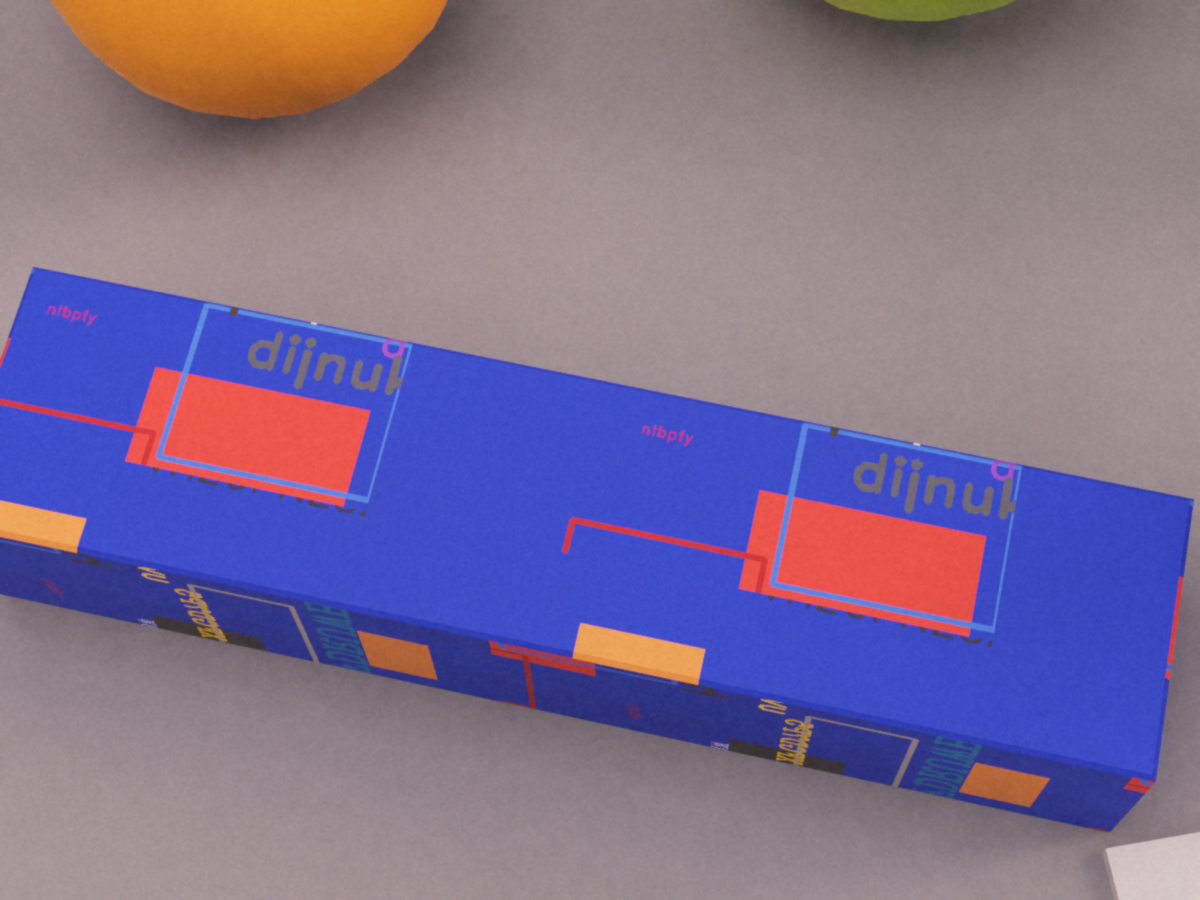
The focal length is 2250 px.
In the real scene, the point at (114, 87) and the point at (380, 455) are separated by 11.2 cm, point to point.
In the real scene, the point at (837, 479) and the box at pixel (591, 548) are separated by 4.0 cm, point to point.
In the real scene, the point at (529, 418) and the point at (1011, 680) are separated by 8.5 cm, point to point.
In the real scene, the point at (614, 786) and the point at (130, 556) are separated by 8.8 cm, point to point.
